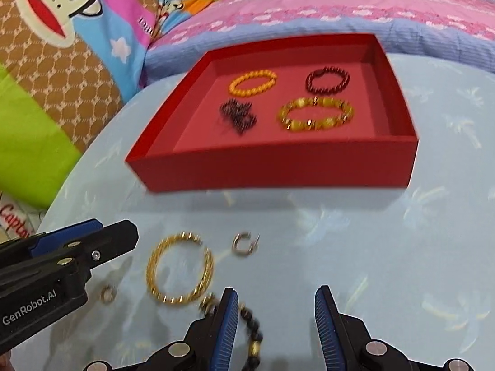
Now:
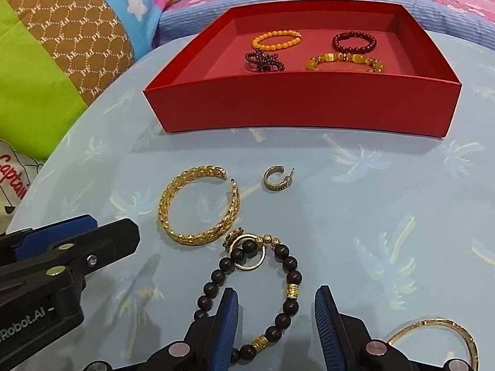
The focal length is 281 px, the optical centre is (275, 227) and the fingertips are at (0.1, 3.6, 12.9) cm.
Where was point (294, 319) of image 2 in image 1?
[258, 368]
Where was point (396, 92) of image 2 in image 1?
[356, 155]
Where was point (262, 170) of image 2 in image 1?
[232, 236]
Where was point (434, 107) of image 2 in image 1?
[393, 163]
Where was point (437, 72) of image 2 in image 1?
[401, 121]
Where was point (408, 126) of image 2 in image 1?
[369, 181]
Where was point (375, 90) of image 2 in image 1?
[336, 155]
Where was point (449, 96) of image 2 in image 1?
[407, 152]
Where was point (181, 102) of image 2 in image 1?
[160, 168]
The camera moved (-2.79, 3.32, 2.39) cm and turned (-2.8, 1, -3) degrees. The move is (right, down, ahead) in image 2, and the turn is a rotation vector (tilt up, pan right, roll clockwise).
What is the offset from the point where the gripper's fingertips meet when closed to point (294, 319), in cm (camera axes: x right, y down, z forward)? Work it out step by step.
In image 1: (258, 368)
Lens distortion: too large to triangulate
Depth by eye: about 13.7 cm
Right of the camera: about 0.9 cm
Down from the camera: about 4.7 cm
Offset = (right, down, depth) - fingertips = (0.9, 4.7, 13.7) - (0.1, 3.6, 12.9) = (0.8, 1.1, 0.8) cm
Between the fingers? maybe
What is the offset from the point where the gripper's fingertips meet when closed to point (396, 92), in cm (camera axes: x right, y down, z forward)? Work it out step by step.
In image 1: (356, 155)
Lens distortion: too large to triangulate
Depth by eye: about 15.9 cm
Right of the camera: about 8.1 cm
Down from the camera: about -9.0 cm
Offset = (right, down, depth) - fingertips = (8.1, -9.0, 15.9) - (0.1, 3.6, 12.9) = (8.0, -12.6, 3.0) cm
Between the fingers? no
